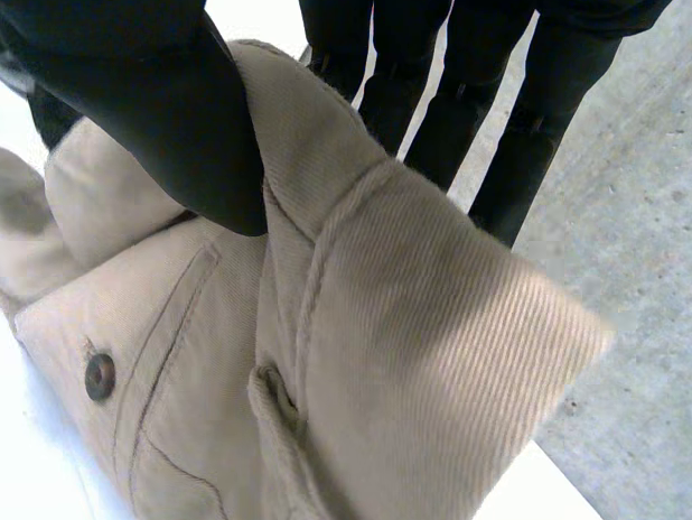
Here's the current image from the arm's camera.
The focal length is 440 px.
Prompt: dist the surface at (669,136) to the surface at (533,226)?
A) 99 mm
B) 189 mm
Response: B) 189 mm

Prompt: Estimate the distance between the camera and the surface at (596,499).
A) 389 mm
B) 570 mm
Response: B) 570 mm

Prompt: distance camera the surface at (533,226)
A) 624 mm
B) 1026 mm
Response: A) 624 mm

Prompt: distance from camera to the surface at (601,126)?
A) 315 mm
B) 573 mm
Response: B) 573 mm

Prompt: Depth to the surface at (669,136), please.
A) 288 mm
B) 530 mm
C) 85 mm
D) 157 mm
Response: B) 530 mm

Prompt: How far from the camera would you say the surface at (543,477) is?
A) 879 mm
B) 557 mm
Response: B) 557 mm

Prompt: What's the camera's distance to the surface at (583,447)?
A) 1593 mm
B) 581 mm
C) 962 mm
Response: B) 581 mm

